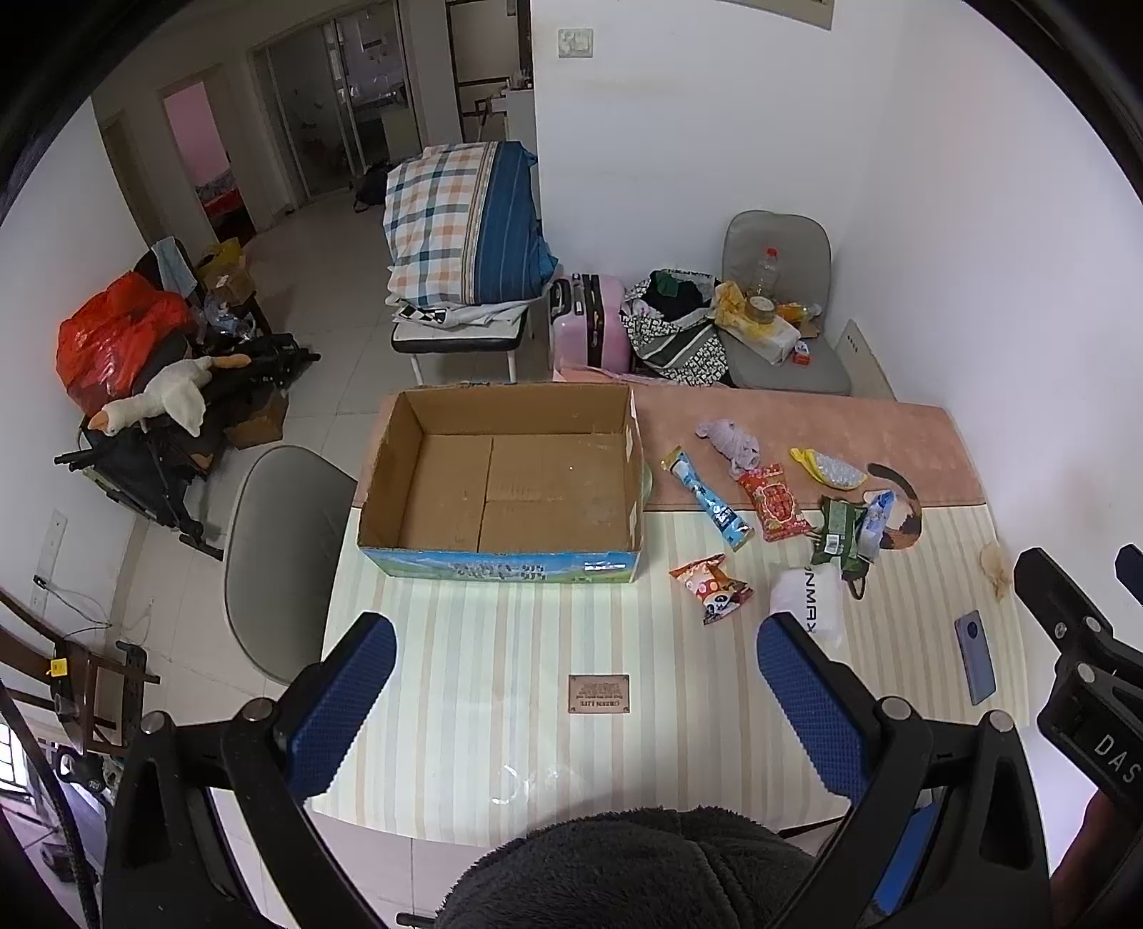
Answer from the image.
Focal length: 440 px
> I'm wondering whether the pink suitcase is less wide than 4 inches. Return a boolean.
False
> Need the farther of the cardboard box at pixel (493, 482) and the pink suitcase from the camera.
The pink suitcase is farther.
